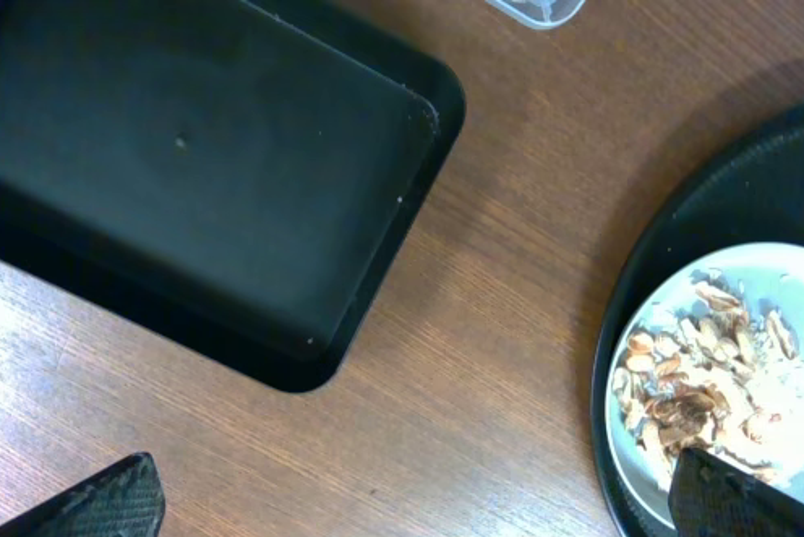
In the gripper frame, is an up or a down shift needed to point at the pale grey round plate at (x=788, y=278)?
Down.
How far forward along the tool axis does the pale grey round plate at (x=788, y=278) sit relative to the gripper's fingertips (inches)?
8.8 in.
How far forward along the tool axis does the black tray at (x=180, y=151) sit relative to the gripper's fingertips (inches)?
9.2 in.
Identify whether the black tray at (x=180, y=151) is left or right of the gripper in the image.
Left.
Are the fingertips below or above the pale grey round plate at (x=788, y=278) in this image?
Below.
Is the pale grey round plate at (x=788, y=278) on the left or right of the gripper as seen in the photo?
Right.
